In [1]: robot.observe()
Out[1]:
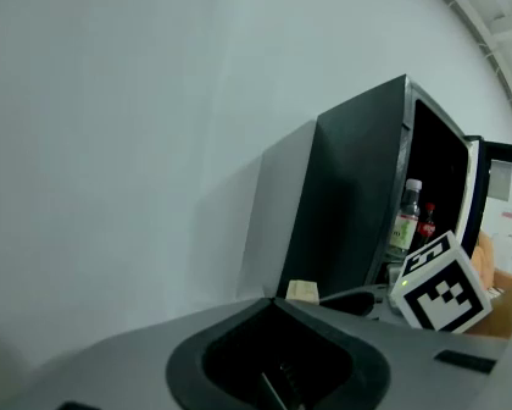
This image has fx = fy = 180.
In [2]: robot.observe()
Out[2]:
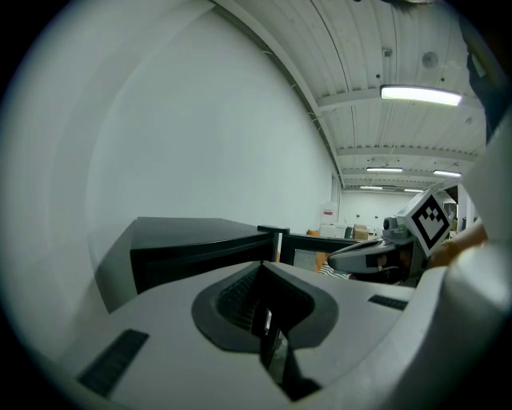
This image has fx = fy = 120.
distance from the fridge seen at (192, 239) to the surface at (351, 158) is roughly 443.5 cm
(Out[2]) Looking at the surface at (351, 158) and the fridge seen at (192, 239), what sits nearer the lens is the fridge seen at (192, 239).
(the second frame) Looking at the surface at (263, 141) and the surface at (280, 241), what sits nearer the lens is the surface at (280, 241).
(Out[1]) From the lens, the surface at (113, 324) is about 43.6 cm away.
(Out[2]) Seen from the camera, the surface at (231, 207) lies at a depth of 66.5 cm.
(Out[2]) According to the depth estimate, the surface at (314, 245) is 31.5 cm from the camera.
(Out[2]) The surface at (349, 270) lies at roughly 13.8 cm from the camera.
